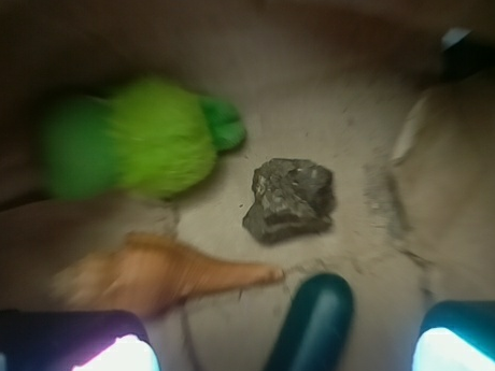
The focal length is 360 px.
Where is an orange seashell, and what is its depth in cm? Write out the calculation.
Position in the image: (155, 272)
Edges: (165, 309), (172, 239)
Span in pixels = √((172 - 165)² + (309 - 239)²) = 70 px
Real span ≈ 2.6 cm
Depth = focal length · real span / span in pixels = 360 · 2.6 / 70 = 13.4 cm
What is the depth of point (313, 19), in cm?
13.9
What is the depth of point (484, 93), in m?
0.151
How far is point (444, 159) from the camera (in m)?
0.153
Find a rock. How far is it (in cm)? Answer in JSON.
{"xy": [294, 204], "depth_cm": 12.9}
